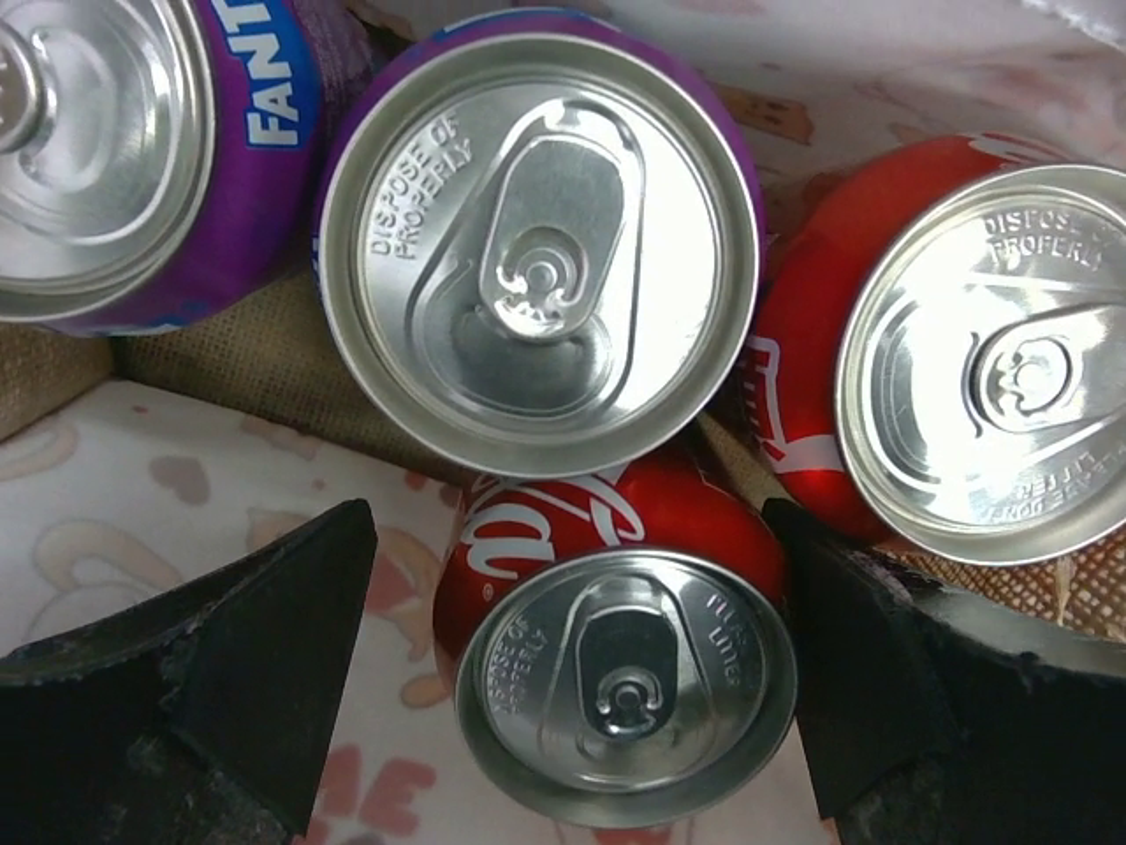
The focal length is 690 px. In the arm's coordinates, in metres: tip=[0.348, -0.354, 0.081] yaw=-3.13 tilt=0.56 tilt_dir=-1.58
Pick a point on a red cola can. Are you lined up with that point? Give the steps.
Red cola can: pixel (611, 634)
Spot straight below the gripper: (562, 509)
Offset right in the image: about 0.006 m
Offset up in the image: about 0.005 m, after correcting for the viewing angle (in raw pixels, the point is below the landing spot)
Image right, in the arm's axes = (cos(yaw), sin(yaw)) = (cos(-3.13), sin(-3.13)) = (-1.000, -0.012)
Image up, in the arm's axes = (-sin(yaw), cos(yaw)) = (0.012, -1.000)
Move = offset right * image right + offset up * image up = 0.006 * (-1.000, -0.012) + 0.005 * (0.012, -1.000) = (-0.006, -0.005) m
Goal = tip + move = (0.348, -0.354) + (-0.006, -0.005) = (0.342, -0.359) m
Length of the move = sqrt((-0.006)^2 + (-0.005)^2) = 0.008 m
Lined up (within 0.02 m)? 0.008 < 0.02, so yes
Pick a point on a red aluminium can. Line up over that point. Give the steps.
Red aluminium can: pixel (857, 220)
Spot straight below the gripper: (562, 509)
Offset right in the image: about 0.040 m
Offset up in the image: about 0.062 m
Image right, in the arm's axes = (cos(yaw), sin(yaw)) = (cos(-3.13), sin(-3.13)) = (-1.000, -0.012)
Image up, in the arm's axes = (-sin(yaw), cos(yaw)) = (0.012, -1.000)
Move = offset right * image right + offset up * image up = 0.040 * (-1.000, -0.012) + 0.062 * (0.012, -1.000) = (-0.039, -0.062) m
Goal = tip + move = (0.348, -0.354) + (-0.039, -0.062) = (0.309, -0.416) m
Length of the move = sqrt((-0.039)^2 + (-0.062)^2) = 0.073 m
Lined up before moving (within 0.02 m)? 0.073 >= 0.02, so no
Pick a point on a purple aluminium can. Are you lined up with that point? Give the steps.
Purple aluminium can: pixel (541, 227)
Spot straight below the gripper: (562, 509)
Offset right in the image: about -0.002 m
Offset up in the image: about 0.061 m
Image right, in the arm's axes = (cos(yaw), sin(yaw)) = (cos(-3.13), sin(-3.13)) = (-1.000, -0.012)
Image up, in the arm's axes = (-sin(yaw), cos(yaw)) = (0.012, -1.000)
Move = offset right * image right + offset up * image up = -0.002 * (-1.000, -0.012) + 0.061 * (0.012, -1.000) = (0.003, -0.061) m
Goal = tip + move = (0.348, -0.354) + (0.003, -0.061) = (0.351, -0.415) m
Length of the move = sqrt(0.003^2 + (-0.061)^2) = 0.061 m
Lined up (within 0.02 m)? 0.061 >= 0.02, so no
